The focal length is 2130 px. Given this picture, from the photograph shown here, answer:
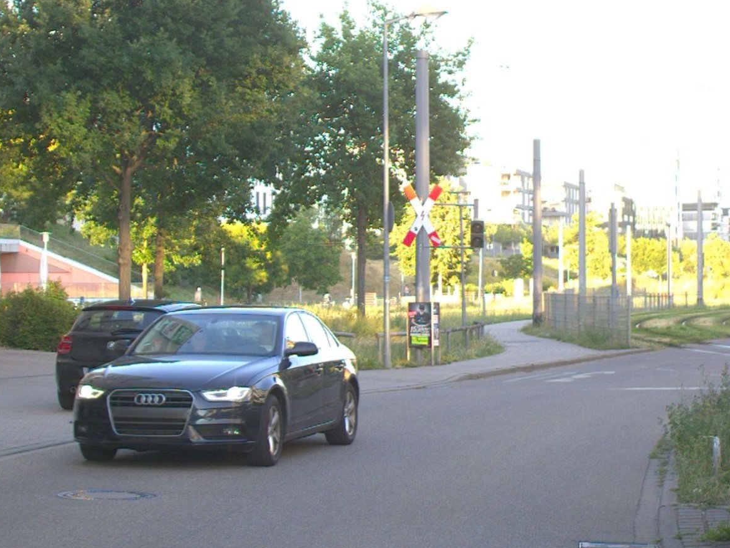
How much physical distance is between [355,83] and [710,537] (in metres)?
51.0

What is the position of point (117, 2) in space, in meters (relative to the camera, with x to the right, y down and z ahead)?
(-5.76, -6.25, 49.57)

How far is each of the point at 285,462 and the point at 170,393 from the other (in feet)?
3.92

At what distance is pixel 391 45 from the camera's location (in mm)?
64344

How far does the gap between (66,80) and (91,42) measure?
1.51 meters

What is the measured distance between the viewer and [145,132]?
48.6 meters

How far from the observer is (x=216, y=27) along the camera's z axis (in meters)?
49.6

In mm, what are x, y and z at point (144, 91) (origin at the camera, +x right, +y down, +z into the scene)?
(-5059, -4164, 48951)

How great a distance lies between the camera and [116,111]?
49088 millimetres

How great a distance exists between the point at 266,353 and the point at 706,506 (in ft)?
16.3

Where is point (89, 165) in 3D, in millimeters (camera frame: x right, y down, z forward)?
(-6560, -2563, 50762)

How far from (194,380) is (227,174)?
111 feet

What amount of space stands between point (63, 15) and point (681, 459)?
102 feet

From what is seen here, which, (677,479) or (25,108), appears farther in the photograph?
(25,108)

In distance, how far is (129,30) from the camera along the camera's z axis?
48225 mm

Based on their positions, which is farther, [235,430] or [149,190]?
[149,190]

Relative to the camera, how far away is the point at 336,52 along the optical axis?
63.0 metres

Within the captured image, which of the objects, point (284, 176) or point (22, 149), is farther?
point (284, 176)

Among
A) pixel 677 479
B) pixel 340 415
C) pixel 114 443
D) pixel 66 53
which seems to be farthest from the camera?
pixel 66 53

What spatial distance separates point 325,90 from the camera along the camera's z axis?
52030 mm

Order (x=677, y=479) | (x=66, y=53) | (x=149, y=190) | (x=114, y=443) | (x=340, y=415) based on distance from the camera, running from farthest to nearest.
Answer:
1. (x=149, y=190)
2. (x=66, y=53)
3. (x=340, y=415)
4. (x=114, y=443)
5. (x=677, y=479)

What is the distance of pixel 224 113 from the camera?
163 feet

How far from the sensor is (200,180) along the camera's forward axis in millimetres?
52447
